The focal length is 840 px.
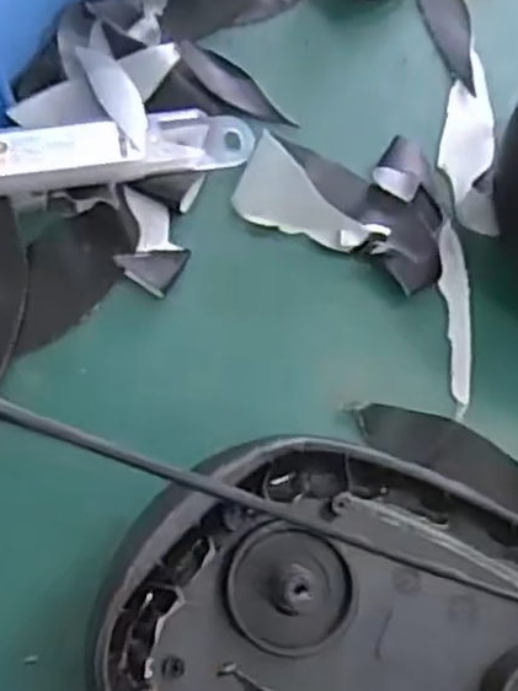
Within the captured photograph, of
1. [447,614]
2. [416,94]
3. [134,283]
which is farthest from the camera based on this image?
[416,94]

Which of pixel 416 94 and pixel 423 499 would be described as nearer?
pixel 423 499

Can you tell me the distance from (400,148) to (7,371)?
0.19m

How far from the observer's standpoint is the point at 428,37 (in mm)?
387

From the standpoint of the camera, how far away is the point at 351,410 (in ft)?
1.08

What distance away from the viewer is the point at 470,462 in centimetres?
32.6

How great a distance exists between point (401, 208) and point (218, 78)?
98mm

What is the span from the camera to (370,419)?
12.96 inches

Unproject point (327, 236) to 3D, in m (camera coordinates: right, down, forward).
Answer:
(0.028, -0.044, 0.348)

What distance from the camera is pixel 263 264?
350 mm

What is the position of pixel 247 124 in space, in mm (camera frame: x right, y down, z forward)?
(-5, -95, 366)

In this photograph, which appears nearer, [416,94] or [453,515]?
[453,515]

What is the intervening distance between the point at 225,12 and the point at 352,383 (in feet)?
0.58

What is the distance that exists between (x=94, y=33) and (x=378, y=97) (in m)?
0.13

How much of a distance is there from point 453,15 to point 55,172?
193 millimetres

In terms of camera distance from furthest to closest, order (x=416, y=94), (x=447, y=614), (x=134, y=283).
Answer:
(x=416, y=94), (x=134, y=283), (x=447, y=614)

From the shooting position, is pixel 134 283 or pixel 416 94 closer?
pixel 134 283

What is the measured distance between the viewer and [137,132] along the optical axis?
345 millimetres

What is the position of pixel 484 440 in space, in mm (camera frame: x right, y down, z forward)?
(86, 37, 331)

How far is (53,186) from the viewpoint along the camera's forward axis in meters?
0.34

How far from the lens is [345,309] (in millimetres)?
346

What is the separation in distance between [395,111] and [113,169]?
0.415 feet

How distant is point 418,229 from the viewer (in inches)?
13.61
